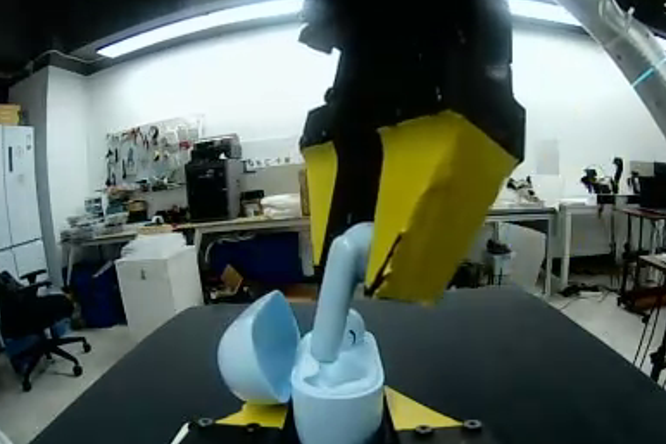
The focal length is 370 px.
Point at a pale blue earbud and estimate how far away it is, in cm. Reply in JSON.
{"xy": [342, 270], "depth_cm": 8.0}
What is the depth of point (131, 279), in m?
2.019
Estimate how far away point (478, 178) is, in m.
0.067
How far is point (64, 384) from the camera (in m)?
1.634
